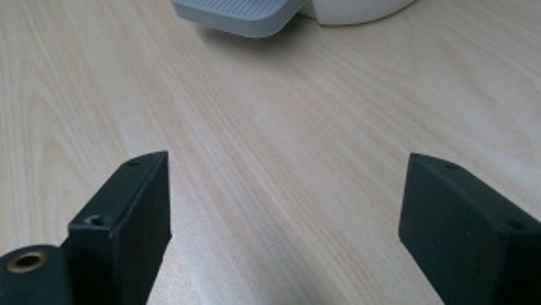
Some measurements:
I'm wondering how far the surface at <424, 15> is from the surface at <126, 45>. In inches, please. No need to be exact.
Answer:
6 inches.
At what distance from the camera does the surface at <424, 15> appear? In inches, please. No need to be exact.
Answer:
8 inches.
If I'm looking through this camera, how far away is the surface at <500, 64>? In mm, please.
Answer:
177 millimetres.
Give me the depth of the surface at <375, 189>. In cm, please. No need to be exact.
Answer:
16 centimetres.
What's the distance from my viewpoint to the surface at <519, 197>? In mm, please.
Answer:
146 millimetres.
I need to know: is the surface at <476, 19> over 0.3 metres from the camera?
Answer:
No.
